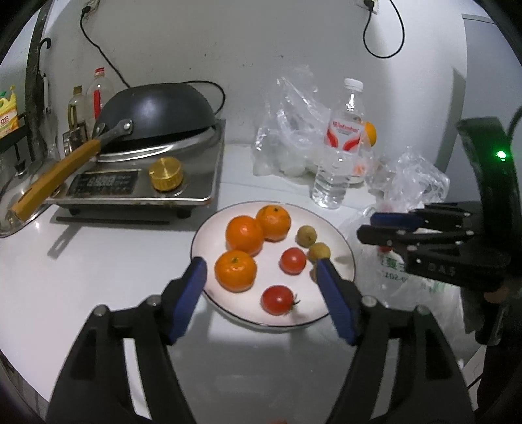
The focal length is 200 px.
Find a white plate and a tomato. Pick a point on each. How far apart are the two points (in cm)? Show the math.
White plate: at (209, 245), depth ≈ 21.4 cm
Tomato: at (292, 262), depth ≈ 19.9 cm
Difference across the image ≈ 9.1 cm
Depth difference = 21.4 - 19.9 = 1.5 cm
Straight-line distance = √(difference across the image² + depth difference²) = √(9.1² + 1.5²) = 9.2 cm
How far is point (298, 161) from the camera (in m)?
0.39
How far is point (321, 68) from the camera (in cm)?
48.7
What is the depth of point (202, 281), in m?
0.11
